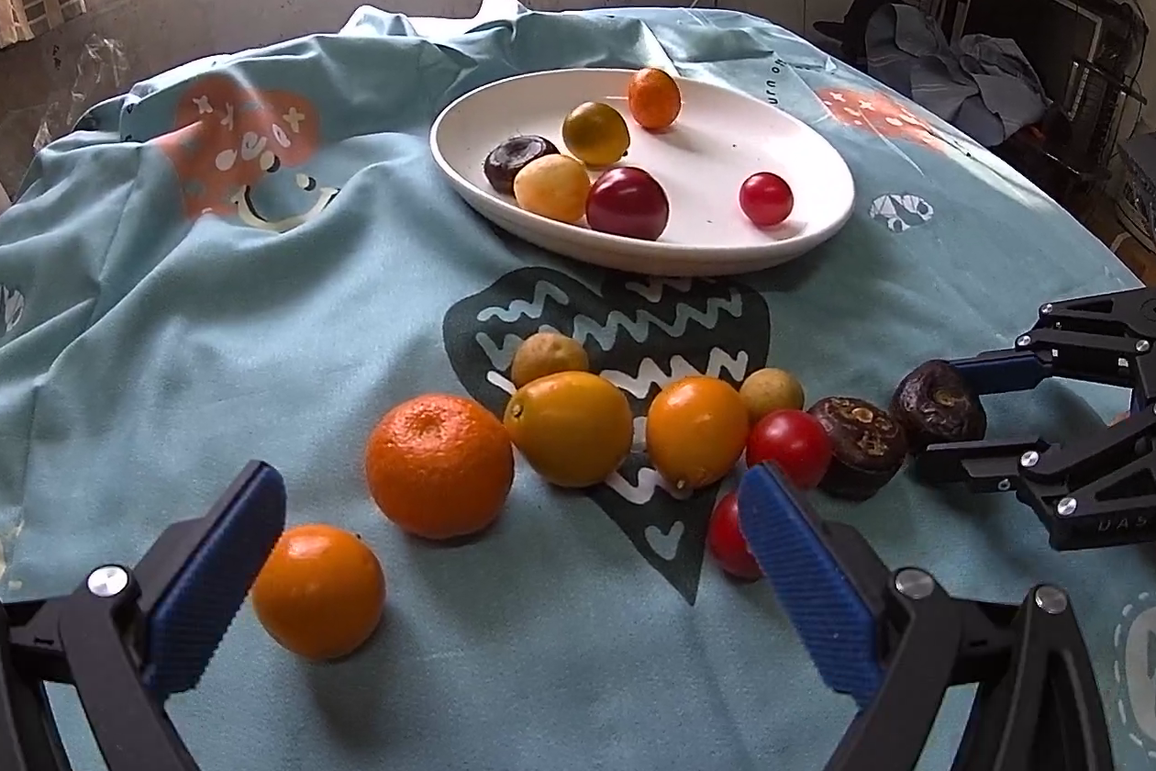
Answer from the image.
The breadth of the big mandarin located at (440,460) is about 4.4cm.
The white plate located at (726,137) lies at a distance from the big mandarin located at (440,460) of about 33.7cm.
